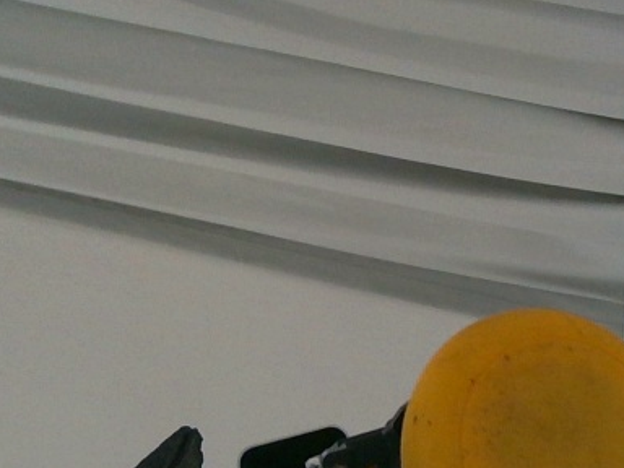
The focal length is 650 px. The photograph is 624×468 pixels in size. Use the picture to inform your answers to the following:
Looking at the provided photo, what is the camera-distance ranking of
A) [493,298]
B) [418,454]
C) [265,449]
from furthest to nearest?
[493,298] → [265,449] → [418,454]

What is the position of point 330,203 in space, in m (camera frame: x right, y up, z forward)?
(0.024, 0.034, 0.766)

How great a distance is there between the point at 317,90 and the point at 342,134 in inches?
2.52

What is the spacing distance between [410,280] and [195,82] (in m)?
0.405

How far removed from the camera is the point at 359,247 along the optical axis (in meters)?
0.855

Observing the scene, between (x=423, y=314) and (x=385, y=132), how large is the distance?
0.324m

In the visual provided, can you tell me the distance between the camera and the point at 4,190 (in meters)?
0.966

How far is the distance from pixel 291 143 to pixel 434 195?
16.4cm

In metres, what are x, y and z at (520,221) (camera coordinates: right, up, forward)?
(0.235, 0.014, 0.711)

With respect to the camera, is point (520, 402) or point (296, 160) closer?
point (520, 402)

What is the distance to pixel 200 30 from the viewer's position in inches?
21.17

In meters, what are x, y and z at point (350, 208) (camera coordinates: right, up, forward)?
(0.046, 0.029, 0.765)

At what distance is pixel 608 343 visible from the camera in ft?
0.255

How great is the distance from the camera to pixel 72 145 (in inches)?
30.33

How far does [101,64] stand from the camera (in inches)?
24.08

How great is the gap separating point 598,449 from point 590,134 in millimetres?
531

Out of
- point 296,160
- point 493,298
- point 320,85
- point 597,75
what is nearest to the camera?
point 597,75

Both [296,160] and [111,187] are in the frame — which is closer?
[296,160]

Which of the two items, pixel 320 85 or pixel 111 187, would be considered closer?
pixel 320 85

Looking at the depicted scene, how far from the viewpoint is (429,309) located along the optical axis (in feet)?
2.794

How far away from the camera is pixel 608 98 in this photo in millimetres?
502

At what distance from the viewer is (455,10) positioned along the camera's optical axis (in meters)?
0.459

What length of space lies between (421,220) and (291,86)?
25.6 centimetres
